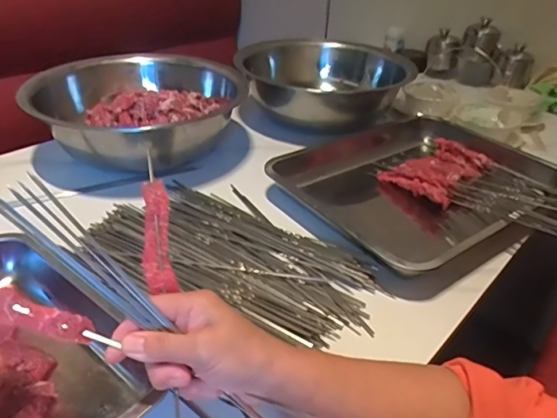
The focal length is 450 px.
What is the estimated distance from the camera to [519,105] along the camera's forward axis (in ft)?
3.03

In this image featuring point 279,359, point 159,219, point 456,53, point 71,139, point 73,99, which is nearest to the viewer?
point 279,359

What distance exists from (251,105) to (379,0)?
0.72m

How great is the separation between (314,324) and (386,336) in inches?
2.86

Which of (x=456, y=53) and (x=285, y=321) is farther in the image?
(x=456, y=53)

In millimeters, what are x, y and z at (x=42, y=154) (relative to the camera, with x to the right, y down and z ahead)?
(-386, -90, 744)

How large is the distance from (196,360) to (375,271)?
29.1cm

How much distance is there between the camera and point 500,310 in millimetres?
1432

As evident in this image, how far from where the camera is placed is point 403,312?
491 millimetres

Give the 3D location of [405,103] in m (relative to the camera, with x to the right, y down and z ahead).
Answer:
(0.279, -0.233, 0.999)

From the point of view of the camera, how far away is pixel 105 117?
76.1 centimetres

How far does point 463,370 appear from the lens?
0.37 metres

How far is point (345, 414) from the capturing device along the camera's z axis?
1.084 feet

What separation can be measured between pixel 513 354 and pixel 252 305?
1407 millimetres

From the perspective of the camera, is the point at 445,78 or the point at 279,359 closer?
the point at 279,359

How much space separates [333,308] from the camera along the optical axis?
0.48m

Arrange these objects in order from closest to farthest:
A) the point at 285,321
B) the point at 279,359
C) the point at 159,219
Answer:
the point at 279,359 → the point at 159,219 → the point at 285,321

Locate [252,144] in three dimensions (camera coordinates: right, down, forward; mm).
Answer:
(-47, -117, 826)

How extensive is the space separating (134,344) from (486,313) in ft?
4.64

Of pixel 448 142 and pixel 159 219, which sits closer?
pixel 159 219

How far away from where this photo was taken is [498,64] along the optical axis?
1.17 meters

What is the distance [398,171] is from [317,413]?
1.529ft

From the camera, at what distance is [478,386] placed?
35.1 centimetres
